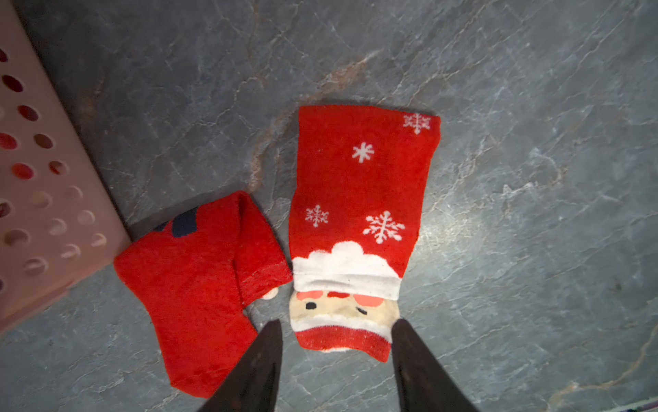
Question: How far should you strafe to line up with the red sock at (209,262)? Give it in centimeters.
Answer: Estimate: 8.1 cm left.

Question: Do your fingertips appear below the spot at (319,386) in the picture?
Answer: No.

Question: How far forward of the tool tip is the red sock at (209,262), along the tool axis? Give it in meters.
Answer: It's 0.057 m.

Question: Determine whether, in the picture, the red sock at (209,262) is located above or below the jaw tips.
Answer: The red sock at (209,262) appears above the jaw tips in the picture.

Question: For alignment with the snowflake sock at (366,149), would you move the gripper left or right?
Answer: right

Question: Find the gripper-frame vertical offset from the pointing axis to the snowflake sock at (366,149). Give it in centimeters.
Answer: The gripper should go 5.4 cm up.

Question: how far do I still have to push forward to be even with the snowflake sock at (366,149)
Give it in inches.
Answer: The snowflake sock at (366,149): 2.8 in.

